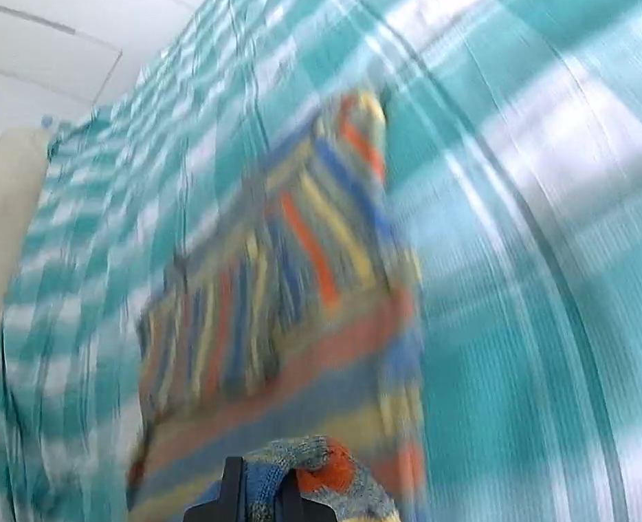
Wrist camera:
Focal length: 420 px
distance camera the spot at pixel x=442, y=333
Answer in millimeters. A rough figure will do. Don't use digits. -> One hundred ninety millimetres
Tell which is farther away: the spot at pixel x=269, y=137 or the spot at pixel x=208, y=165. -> The spot at pixel x=208, y=165
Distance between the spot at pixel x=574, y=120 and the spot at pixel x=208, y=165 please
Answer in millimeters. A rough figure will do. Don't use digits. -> Four hundred forty-seven millimetres
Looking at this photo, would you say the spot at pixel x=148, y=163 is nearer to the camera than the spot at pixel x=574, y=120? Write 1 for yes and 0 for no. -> 0
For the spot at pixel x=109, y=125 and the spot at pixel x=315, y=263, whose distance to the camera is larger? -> The spot at pixel x=109, y=125
